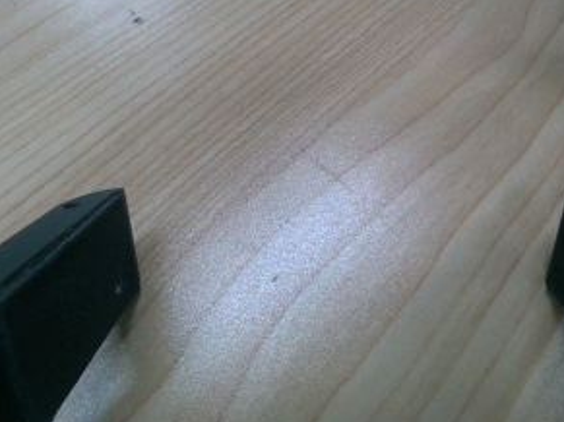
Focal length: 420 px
[request] What's the depth of the surface at (x=74, y=229) in this frame?
[reply] About 70 mm
[request] Would you say the surface at (x=152, y=72) sits under 58 mm away from the camera? (Y/N)
[reply] N
[request] Say the depth of the surface at (x=148, y=124).
[reply] About 116 mm
[request] Estimate depth: the surface at (x=200, y=33).
[reply] About 129 mm
